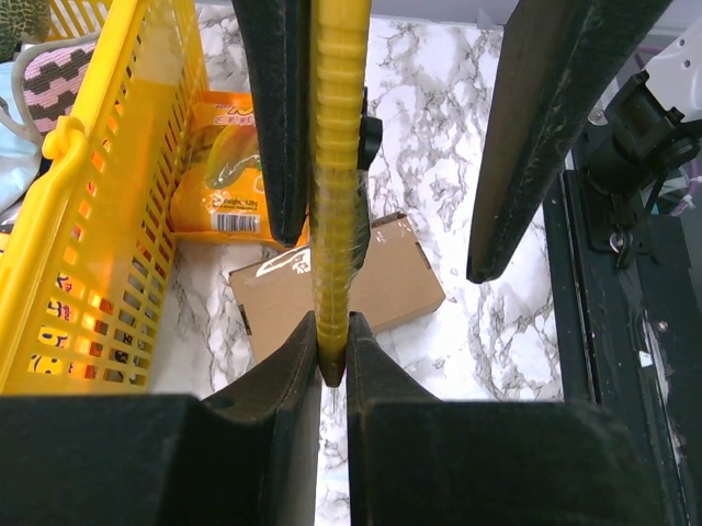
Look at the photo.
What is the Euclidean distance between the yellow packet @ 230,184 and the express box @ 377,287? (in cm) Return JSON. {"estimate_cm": 17.2}
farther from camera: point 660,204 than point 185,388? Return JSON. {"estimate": true}
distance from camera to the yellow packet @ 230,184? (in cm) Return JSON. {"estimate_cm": 41.2}
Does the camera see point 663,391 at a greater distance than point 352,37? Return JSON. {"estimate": true}
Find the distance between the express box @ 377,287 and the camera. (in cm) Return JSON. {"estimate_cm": 39.6}
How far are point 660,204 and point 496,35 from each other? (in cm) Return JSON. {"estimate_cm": 32.0}
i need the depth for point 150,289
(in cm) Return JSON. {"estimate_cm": 38.1}
